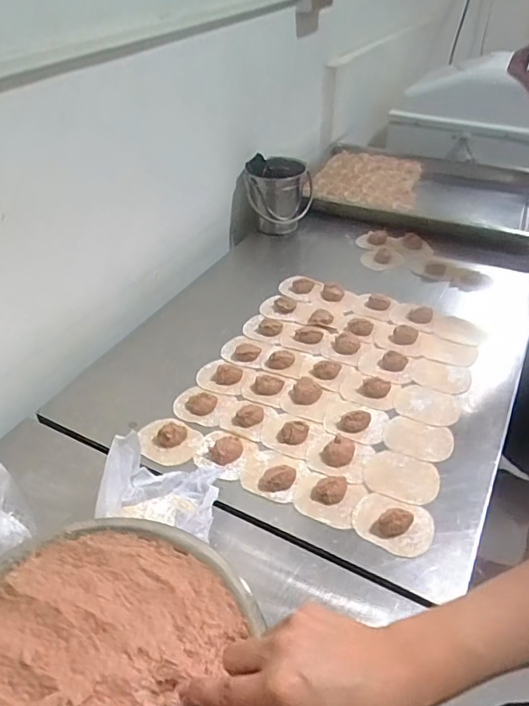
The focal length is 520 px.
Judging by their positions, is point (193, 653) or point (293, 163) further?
point (293, 163)

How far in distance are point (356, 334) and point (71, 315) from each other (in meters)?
0.479

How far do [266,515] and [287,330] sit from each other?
0.367m

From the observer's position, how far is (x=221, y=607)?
0.430m

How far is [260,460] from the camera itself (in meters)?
0.682

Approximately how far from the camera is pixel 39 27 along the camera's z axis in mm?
1602

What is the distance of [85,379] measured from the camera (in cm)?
78.9

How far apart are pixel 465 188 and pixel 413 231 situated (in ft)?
1.197

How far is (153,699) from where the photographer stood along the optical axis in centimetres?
36.3

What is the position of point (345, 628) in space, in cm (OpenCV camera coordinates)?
(5.2, 17.6, 33.1)

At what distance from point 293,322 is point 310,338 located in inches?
2.77

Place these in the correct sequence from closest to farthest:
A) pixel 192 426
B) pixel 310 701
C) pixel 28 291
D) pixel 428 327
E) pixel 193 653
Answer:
1. pixel 310 701
2. pixel 193 653
3. pixel 192 426
4. pixel 28 291
5. pixel 428 327

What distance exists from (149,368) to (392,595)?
493mm

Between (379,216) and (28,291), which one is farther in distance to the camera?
(379,216)

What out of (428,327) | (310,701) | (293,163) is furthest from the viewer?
(293,163)

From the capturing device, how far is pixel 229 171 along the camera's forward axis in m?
1.125

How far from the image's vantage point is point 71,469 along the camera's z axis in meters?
0.693

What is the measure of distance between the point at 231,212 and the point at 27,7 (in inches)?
41.69

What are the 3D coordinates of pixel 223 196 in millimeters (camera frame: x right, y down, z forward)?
(-90, -340, 1129)

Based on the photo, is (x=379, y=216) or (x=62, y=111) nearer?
(x=62, y=111)

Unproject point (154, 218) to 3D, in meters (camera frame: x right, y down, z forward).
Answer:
(-0.217, -0.266, 1.024)

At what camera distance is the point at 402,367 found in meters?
0.815

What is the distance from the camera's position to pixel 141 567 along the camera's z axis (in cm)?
45.4
